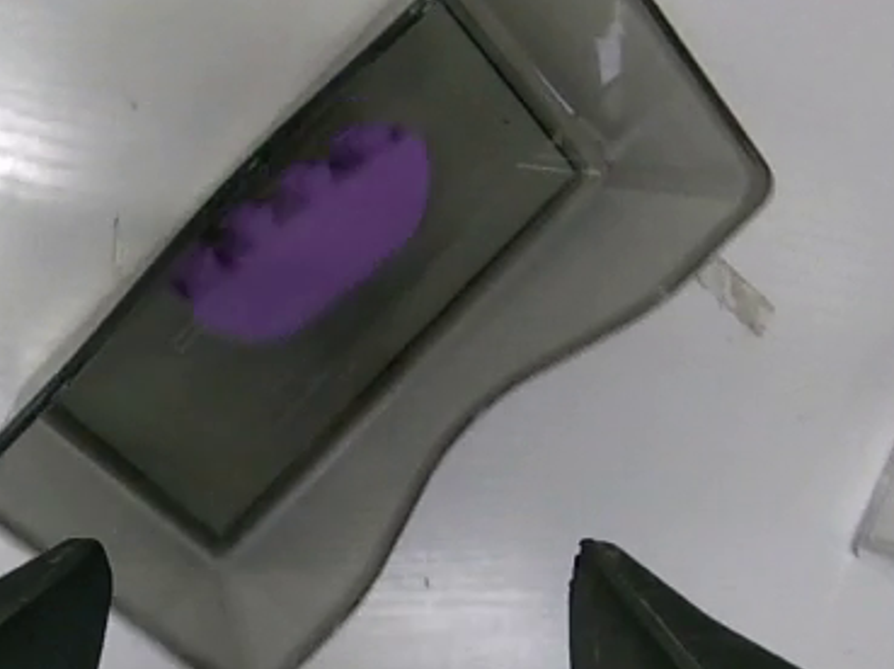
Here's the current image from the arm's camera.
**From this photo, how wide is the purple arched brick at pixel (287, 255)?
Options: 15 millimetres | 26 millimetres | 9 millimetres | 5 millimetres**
26 millimetres

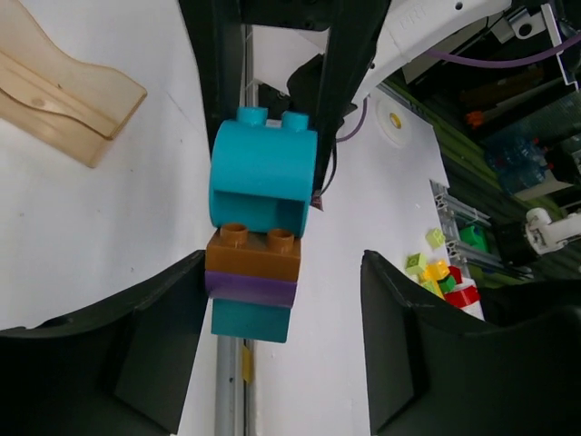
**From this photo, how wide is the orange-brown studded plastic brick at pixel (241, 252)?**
15 millimetres

